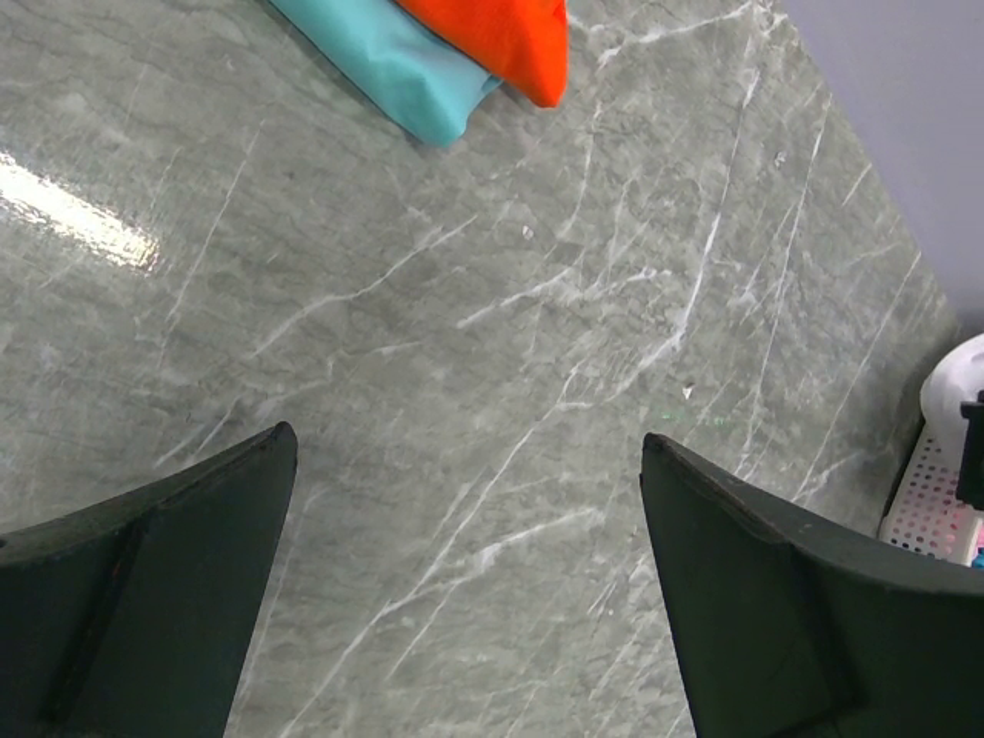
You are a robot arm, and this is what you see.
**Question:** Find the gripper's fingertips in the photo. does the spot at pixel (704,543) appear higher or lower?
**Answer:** lower

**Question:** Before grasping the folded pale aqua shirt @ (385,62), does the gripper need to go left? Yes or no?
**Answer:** yes

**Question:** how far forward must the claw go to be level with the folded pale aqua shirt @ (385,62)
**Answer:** 0.168 metres

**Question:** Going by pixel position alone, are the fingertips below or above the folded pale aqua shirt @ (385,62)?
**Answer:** below

